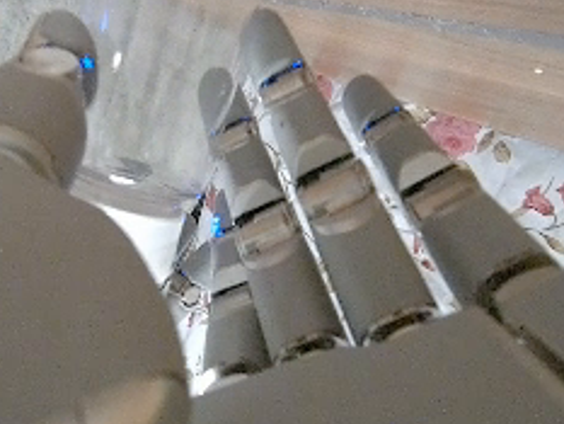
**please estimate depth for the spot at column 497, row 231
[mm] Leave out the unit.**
103

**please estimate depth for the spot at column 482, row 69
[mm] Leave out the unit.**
381

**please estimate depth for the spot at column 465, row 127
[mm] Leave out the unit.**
602

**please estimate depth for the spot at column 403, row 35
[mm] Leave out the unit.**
380

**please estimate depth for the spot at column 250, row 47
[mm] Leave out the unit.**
139

